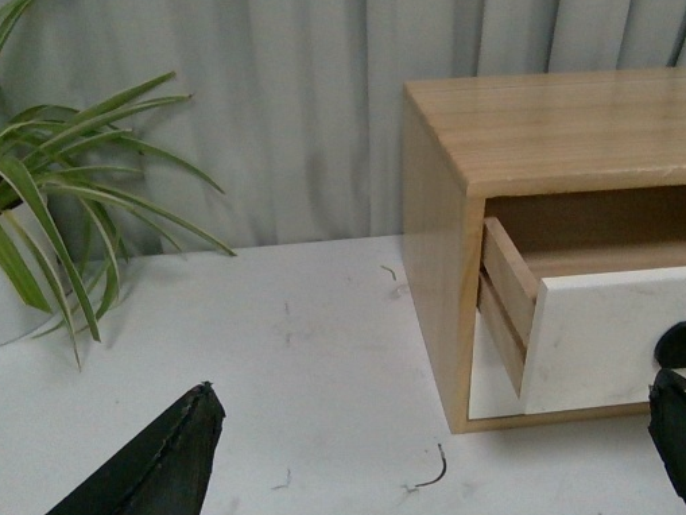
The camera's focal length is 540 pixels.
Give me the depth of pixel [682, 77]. 516 millimetres
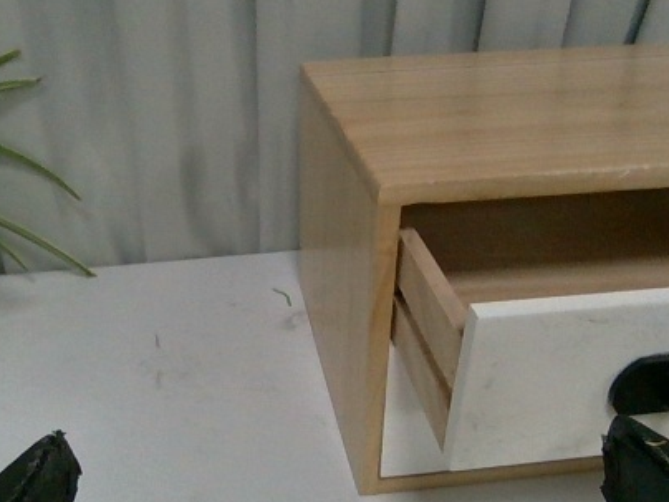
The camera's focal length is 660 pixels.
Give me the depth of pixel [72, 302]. 602 millimetres
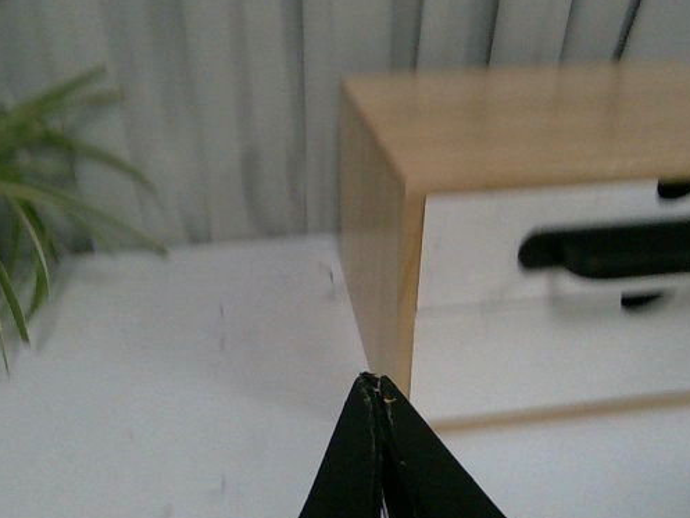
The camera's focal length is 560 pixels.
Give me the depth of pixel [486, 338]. 379 millimetres
